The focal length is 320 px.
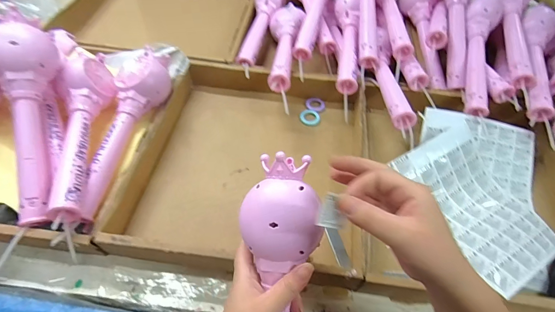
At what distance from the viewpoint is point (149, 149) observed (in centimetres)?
52.1

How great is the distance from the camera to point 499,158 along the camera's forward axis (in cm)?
53.3

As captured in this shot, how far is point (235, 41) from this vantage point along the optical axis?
67.8 cm

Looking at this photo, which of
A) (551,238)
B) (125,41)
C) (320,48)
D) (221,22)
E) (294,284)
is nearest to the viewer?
(294,284)

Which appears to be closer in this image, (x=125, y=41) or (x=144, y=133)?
(x=144, y=133)

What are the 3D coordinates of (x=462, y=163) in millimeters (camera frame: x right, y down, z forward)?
(310, 13, 519)

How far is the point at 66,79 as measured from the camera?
50.5 cm

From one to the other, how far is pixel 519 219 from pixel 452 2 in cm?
43.1

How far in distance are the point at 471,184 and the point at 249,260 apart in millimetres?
400

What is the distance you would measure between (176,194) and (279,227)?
266 millimetres

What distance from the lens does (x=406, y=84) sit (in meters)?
0.588

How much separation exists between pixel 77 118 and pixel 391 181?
0.461 m

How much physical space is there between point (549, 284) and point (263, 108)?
1.705ft

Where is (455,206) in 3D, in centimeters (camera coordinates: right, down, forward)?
(28.5, 8.1, 49.4)

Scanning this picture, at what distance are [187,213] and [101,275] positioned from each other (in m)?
0.134

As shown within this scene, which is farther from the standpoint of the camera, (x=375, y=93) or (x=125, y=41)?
(x=125, y=41)

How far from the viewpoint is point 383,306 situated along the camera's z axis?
41.6cm

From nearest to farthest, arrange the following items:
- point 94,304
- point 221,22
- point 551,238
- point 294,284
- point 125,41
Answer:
point 294,284 → point 94,304 → point 551,238 → point 125,41 → point 221,22

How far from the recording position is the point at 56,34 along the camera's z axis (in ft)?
2.029

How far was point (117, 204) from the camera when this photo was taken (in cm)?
45.4

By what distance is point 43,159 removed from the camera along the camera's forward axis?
17.69 inches

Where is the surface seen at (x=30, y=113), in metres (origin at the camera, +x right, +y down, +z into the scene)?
(-0.341, -0.058, 0.457)

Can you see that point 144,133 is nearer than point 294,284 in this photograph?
No
